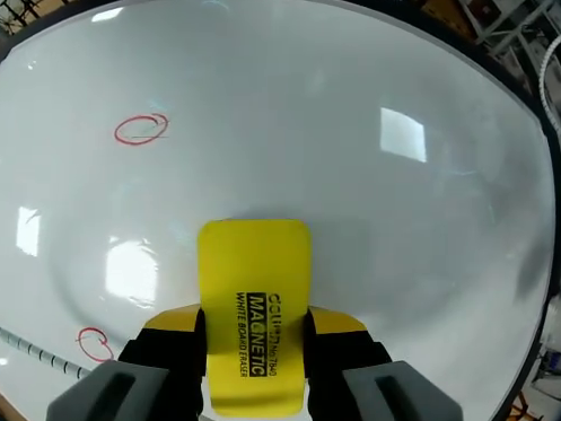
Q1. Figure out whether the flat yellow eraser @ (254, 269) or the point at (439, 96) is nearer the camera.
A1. The flat yellow eraser @ (254, 269).

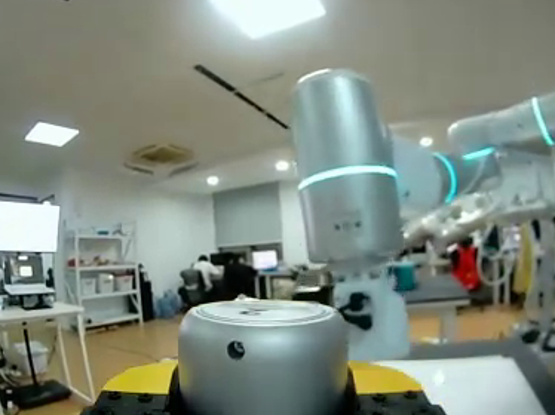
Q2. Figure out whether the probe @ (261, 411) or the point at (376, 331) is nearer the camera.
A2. The probe @ (261, 411).

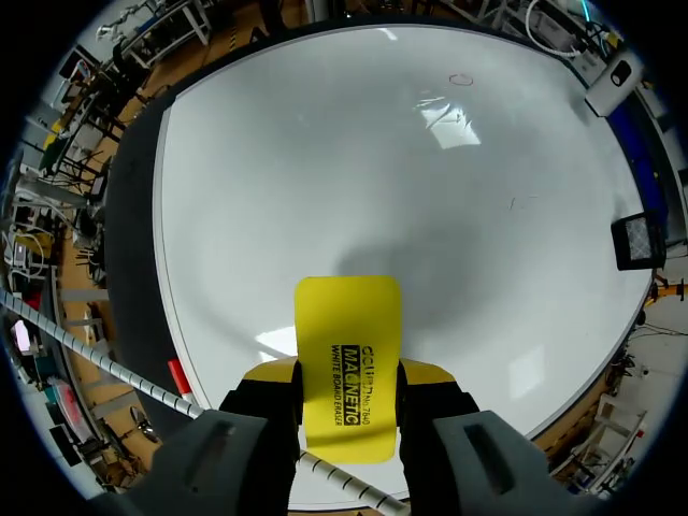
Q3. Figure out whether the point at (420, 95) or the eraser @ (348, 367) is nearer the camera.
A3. The eraser @ (348, 367).

